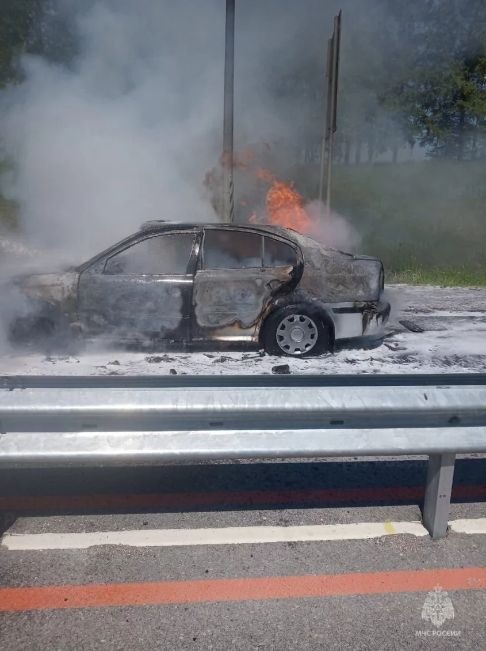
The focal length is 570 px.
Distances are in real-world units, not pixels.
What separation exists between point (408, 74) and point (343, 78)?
3.70 metres

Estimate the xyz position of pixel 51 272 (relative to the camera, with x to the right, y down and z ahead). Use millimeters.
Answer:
(-1962, -539, 5828)

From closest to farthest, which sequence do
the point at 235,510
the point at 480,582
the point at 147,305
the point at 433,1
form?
the point at 480,582
the point at 235,510
the point at 147,305
the point at 433,1

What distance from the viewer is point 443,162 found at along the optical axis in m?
27.5

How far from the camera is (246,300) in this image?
18.5 feet

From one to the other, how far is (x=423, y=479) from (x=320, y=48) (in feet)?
50.2

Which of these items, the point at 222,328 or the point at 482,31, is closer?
the point at 222,328

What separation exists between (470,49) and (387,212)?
6.39 meters

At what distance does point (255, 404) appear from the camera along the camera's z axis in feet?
8.20

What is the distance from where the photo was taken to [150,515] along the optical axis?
3.06 meters

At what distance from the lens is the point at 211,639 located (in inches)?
87.0

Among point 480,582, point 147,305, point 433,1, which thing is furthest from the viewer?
point 433,1

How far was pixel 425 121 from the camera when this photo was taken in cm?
2259

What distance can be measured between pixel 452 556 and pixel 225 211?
383 inches

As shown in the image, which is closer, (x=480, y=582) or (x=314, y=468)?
(x=480, y=582)

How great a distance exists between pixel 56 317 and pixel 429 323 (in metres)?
4.78

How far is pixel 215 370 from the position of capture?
17.8ft

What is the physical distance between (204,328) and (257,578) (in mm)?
3309

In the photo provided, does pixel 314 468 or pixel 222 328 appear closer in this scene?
pixel 314 468

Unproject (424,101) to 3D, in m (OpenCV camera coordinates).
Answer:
(7.03, -8.66, 22.00)

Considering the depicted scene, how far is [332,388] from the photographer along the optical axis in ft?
8.46

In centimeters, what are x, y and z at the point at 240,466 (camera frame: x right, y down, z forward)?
(-1, 90, 364)

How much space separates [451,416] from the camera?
8.60 feet
